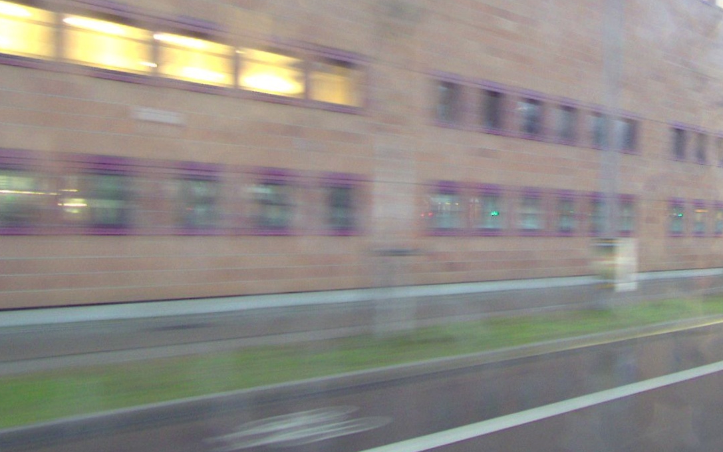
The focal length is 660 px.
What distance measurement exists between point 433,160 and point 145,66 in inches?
207

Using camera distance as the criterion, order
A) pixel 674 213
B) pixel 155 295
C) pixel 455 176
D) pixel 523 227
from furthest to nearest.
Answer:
pixel 674 213
pixel 523 227
pixel 455 176
pixel 155 295

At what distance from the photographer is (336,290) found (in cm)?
1125

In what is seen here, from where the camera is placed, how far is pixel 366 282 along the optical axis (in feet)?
38.0

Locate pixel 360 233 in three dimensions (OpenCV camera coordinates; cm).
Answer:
(0, 13, 1147)

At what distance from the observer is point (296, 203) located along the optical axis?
35.3 feet

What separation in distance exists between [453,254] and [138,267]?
19.1 feet

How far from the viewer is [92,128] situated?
9112 millimetres

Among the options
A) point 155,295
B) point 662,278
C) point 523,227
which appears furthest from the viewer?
point 662,278

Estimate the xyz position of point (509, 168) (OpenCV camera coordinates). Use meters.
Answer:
(3.10, -1.16, 13.48)

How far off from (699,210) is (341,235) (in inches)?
482

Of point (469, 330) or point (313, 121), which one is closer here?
point (469, 330)

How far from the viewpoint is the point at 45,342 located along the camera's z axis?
28.6 feet

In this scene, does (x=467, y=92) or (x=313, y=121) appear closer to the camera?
(x=313, y=121)

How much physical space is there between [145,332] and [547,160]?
9197 mm

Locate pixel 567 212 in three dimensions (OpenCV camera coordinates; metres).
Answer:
(4.78, -0.30, 14.86)

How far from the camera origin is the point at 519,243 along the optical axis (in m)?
13.7

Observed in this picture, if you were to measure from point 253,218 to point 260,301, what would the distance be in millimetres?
1232

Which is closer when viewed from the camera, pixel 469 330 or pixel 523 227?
pixel 469 330

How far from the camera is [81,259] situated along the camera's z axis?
9.09 meters

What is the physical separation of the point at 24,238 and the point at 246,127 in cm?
331

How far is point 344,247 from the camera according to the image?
1130 centimetres

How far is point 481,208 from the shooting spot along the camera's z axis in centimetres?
1361
